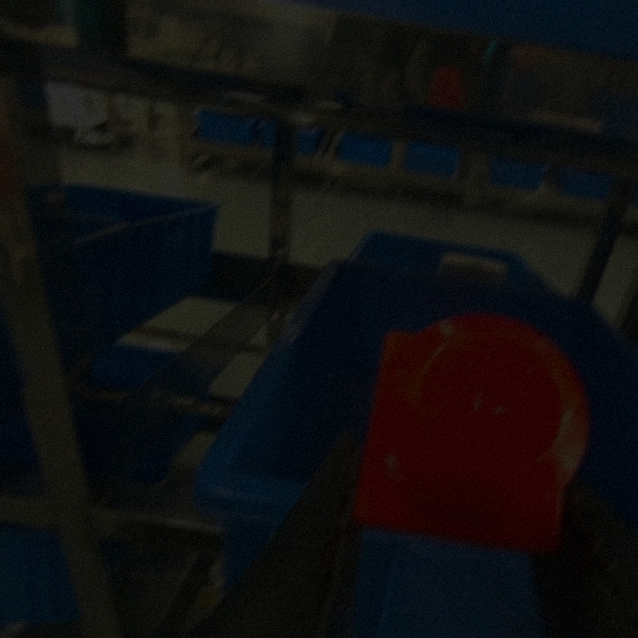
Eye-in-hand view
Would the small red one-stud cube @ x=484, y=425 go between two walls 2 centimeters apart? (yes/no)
No.
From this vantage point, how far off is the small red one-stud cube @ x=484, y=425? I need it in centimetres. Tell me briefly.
About 7.4 centimeters.
